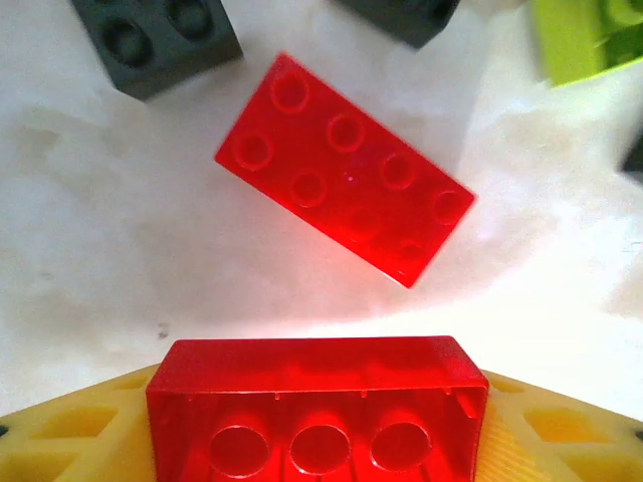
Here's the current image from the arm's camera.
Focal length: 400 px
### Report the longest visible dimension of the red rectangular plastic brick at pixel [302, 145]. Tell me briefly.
61 mm or so.

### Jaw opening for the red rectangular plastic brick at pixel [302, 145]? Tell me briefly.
30 mm, roughly.

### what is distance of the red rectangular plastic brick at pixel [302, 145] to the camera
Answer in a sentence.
The depth is 98 mm.

